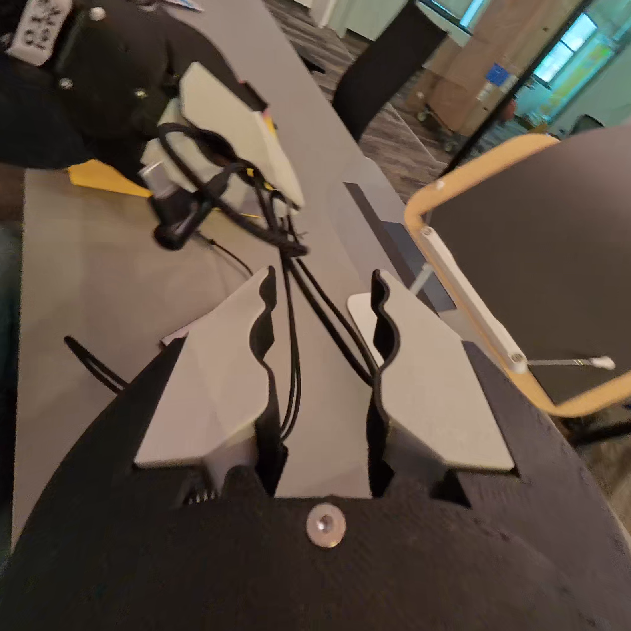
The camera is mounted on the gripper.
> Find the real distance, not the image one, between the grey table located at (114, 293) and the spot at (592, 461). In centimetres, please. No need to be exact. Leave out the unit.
231
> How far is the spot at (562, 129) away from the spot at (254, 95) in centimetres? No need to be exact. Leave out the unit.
572
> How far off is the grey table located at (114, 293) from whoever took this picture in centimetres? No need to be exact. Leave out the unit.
39
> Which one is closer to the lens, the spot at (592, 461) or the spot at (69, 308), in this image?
spot at (69, 308)
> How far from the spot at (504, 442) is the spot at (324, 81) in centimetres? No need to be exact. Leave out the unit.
391
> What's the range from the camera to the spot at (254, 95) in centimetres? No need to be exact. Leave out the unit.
55
